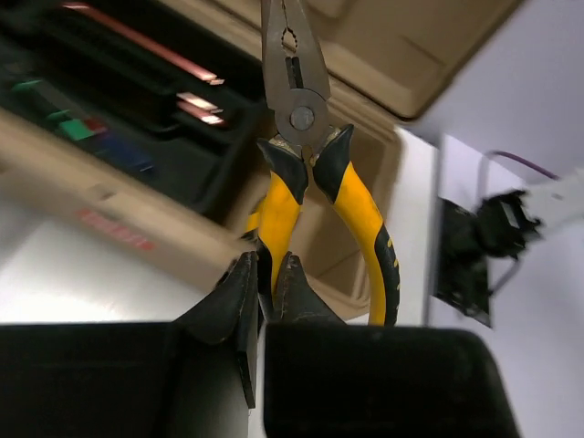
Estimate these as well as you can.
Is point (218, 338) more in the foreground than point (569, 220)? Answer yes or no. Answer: Yes.
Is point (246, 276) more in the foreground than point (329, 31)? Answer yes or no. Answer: Yes.
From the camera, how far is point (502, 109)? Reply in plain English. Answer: Point (502, 109) is at a depth of 69.6 centimetres.
